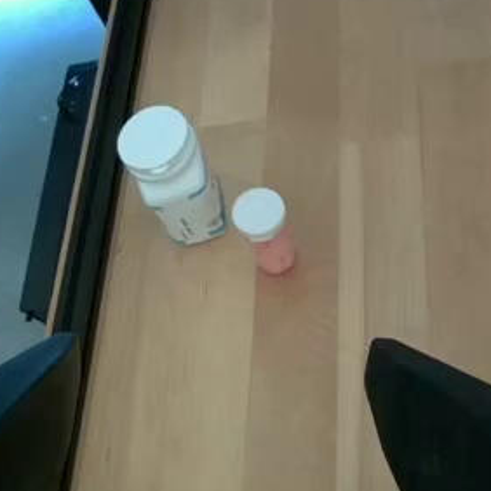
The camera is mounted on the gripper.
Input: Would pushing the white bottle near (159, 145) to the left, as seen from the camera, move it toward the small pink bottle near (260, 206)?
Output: no
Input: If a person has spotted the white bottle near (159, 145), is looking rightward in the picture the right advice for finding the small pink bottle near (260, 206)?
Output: yes
